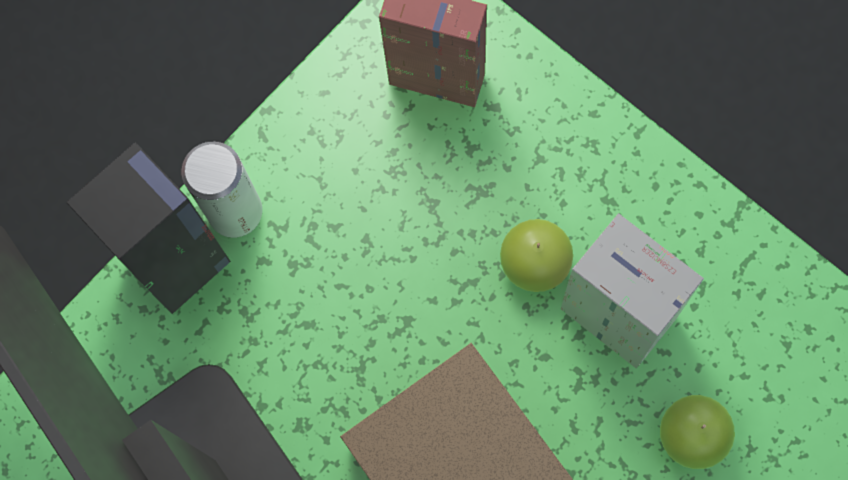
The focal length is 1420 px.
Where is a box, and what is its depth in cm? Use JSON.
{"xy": [150, 227], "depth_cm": 113.7}
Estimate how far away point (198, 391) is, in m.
1.30
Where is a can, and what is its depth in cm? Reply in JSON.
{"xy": [222, 189], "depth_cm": 122.4}
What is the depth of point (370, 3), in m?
1.41
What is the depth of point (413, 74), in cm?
134.0
